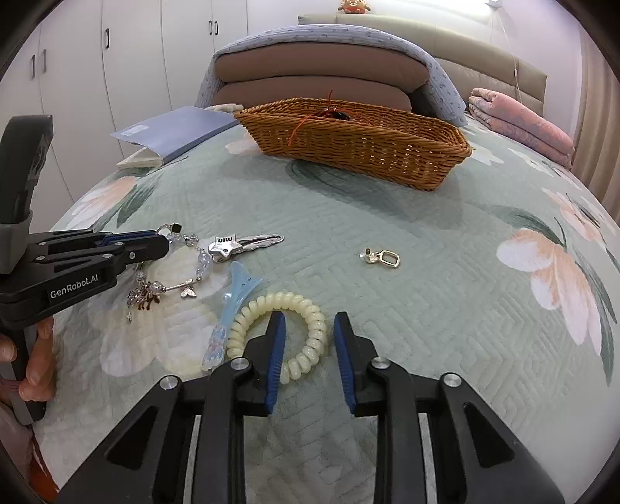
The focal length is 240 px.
[INFO] the surface at x=370, y=207 depth estimate: 20.8 centimetres
[INFO] 3D dist the surface at x=373, y=277 to the surface at x=370, y=207: 8.3 centimetres
[INFO] range to the surface at x=373, y=277: 15.0 centimetres
[INFO] the surface at x=362, y=89 distance to camera: 50.9 centimetres
[INFO] est. distance the surface at x=155, y=390 to the surface at x=297, y=420: 6.4 centimetres
